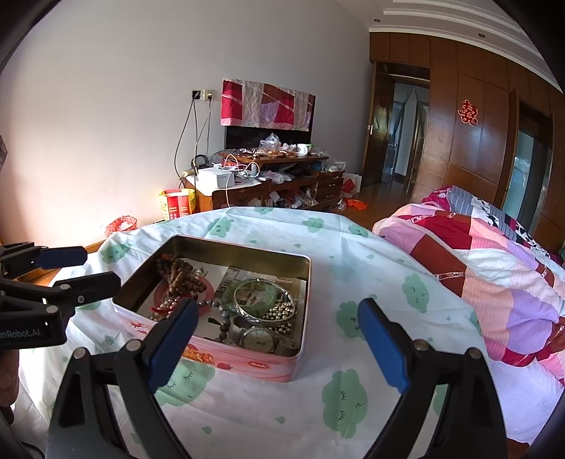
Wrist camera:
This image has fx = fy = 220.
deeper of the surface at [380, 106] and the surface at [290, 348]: surface at [380, 106]
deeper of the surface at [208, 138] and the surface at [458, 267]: surface at [208, 138]
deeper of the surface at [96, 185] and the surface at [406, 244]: surface at [96, 185]
